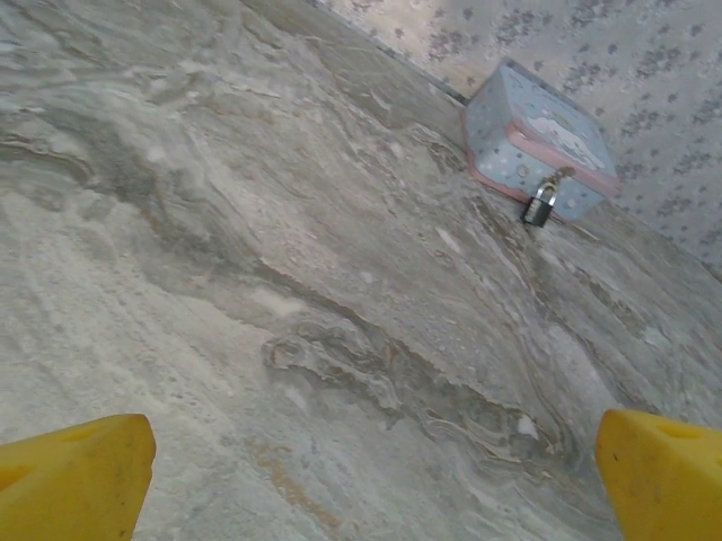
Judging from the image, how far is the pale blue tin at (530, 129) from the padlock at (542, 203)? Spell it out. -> nine centimetres
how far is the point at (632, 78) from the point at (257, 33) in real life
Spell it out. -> forty-seven centimetres
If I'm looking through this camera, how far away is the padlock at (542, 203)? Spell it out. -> fifty-one centimetres
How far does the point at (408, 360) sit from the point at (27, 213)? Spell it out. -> twenty-six centimetres
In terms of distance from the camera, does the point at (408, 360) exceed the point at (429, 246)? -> no
